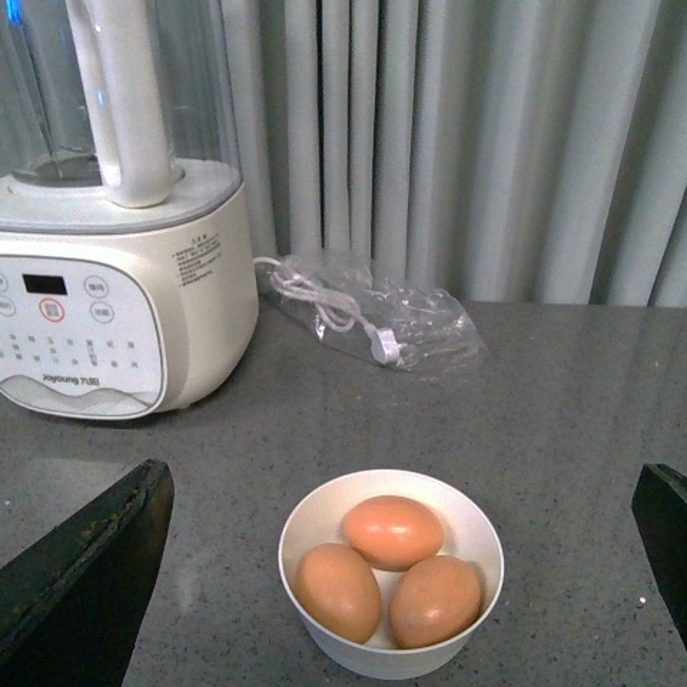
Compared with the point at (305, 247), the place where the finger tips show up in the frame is lower.
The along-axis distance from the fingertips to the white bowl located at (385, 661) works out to 82mm.
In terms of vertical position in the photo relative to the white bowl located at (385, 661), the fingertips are further up.
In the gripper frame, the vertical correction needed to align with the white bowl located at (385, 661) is 190mm down.
